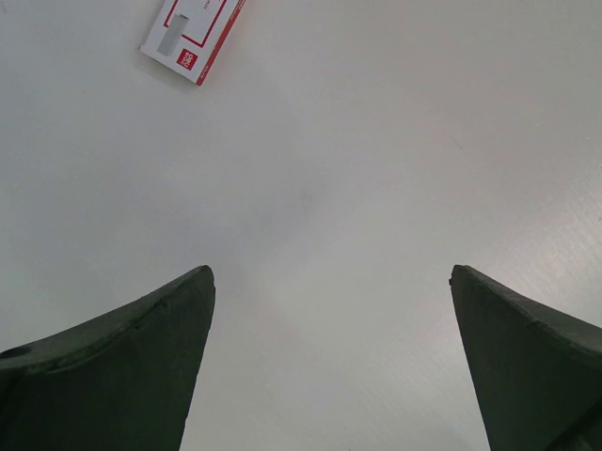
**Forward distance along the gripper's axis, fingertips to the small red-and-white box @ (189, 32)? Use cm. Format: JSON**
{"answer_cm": 16.4}

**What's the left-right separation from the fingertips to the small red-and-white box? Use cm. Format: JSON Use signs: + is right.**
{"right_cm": -8.6}

